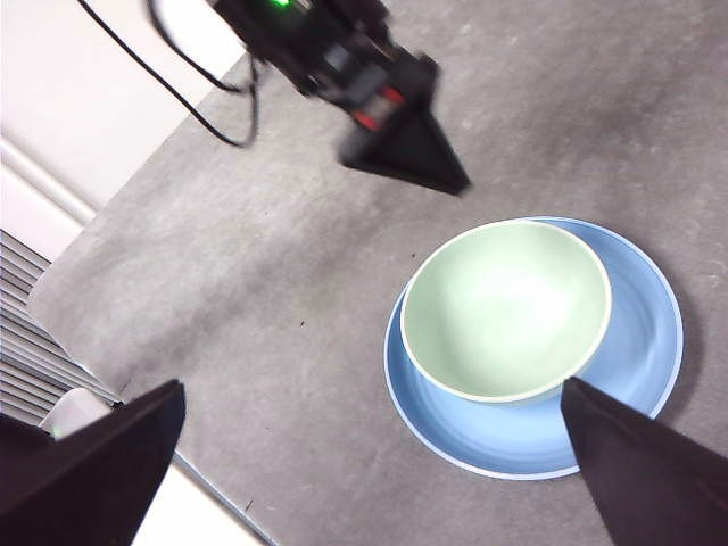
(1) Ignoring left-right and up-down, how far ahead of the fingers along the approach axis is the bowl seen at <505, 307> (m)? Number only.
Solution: 0.255
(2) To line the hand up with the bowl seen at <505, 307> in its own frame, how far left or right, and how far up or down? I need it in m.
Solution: right: 0.102, then down: 0.097
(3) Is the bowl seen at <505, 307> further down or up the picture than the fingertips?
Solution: up
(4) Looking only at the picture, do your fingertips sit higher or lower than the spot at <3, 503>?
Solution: higher
